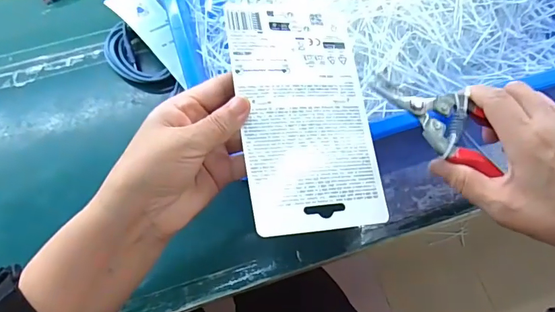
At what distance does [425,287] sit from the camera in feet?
3.527

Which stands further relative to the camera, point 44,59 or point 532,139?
point 44,59

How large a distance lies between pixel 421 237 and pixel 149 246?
0.933 metres

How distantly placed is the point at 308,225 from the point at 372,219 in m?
0.050

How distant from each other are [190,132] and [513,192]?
21.6cm

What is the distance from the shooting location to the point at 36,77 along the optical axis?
0.470 m

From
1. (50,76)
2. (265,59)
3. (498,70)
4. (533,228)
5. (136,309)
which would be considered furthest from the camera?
(50,76)

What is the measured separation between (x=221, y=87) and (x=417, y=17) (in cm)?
20.7

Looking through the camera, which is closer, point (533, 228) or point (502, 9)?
point (533, 228)

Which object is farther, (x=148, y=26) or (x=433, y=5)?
(x=148, y=26)

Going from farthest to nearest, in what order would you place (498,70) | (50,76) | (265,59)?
(50,76) > (498,70) > (265,59)

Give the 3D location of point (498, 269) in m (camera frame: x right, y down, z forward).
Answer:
(0.555, 0.284, 1.060)

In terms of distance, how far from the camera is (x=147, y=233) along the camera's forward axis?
0.279 m

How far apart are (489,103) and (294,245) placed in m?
0.204

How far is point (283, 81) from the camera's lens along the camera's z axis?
0.318 m

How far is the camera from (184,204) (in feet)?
0.951

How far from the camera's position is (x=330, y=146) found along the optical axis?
0.312 metres

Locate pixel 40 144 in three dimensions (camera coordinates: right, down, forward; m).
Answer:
(-0.234, -0.011, 0.435)

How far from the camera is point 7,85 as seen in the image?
469mm

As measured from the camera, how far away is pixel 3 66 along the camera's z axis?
1.578 ft

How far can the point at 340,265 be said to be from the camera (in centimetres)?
108.1

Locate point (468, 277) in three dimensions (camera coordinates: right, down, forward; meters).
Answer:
(0.487, 0.310, 1.080)

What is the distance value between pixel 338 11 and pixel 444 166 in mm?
189
